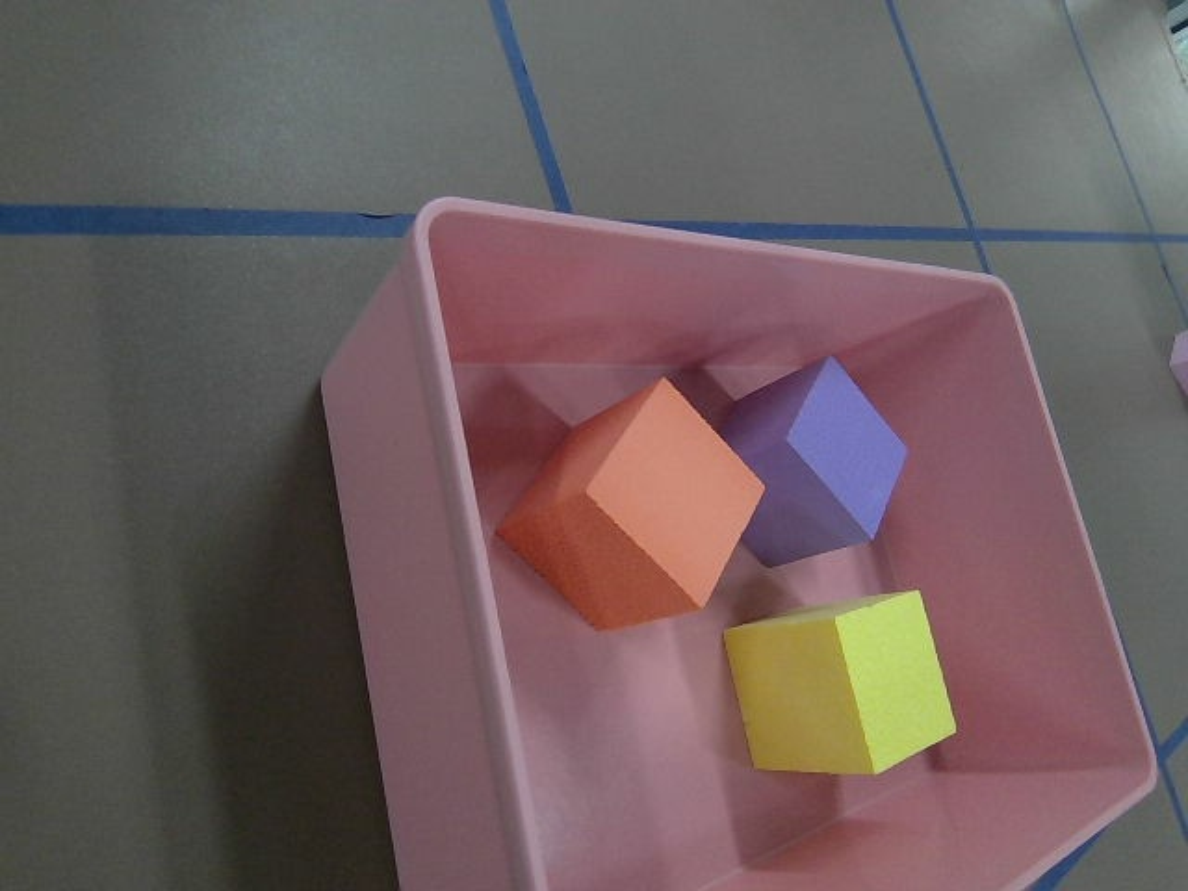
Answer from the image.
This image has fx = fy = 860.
Q: If I put my fingers on the right side of the orange block seen at (633,518), from the camera's view, are they between the orange block seen at (633,518) and the yellow block seen at (839,682)?
A: Yes
Q: In the camera image, the orange block seen at (633,518) is absent from which side of the yellow block seen at (839,682): left or right?
A: Right
Q: Suppose the gripper picks items starting from the bottom of the frame and working up. Which of the orange block seen at (633,518) or the yellow block seen at (839,682) does it pick second?
A: The orange block
